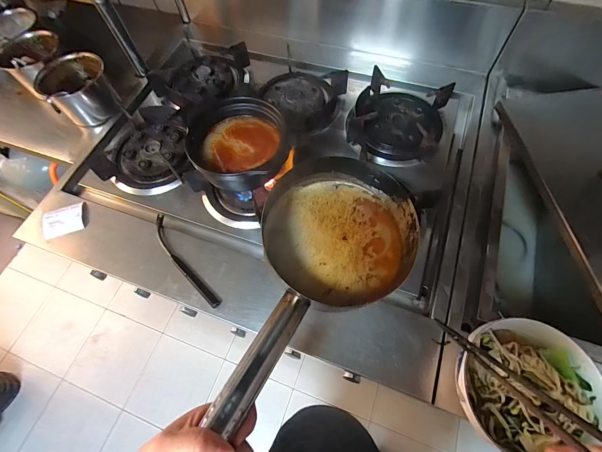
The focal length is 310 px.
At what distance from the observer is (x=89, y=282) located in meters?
1.41

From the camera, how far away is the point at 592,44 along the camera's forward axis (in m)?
0.66

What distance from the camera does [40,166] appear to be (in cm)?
126.8

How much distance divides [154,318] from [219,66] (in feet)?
3.53

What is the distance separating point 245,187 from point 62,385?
1290 millimetres

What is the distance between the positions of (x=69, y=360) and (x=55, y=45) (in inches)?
46.21

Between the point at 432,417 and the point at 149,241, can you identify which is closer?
the point at 149,241

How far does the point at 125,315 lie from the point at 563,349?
147.0 centimetres

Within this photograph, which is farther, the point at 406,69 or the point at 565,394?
the point at 406,69

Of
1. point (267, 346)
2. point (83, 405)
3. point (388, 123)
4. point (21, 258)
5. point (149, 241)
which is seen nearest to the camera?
point (267, 346)

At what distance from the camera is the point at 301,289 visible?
37.8 centimetres

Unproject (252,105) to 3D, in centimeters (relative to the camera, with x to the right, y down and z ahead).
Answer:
(-8.9, -22.2, 56.6)

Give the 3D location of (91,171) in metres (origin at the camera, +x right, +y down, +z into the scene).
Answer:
(-0.480, -0.125, 0.702)

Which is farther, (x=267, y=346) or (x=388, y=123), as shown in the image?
(x=388, y=123)

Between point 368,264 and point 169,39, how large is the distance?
1.10 meters

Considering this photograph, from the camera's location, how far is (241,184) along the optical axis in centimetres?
57.8

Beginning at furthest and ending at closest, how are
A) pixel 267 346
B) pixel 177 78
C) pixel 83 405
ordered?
pixel 83 405 > pixel 177 78 > pixel 267 346

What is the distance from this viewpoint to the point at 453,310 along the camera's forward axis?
1.704 ft

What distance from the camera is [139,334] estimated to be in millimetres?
1343

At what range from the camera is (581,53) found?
0.68 m

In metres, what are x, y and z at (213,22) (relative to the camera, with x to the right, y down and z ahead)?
(-0.285, -0.667, 1.007)

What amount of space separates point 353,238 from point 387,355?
22.9cm

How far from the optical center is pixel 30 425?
3.858 feet
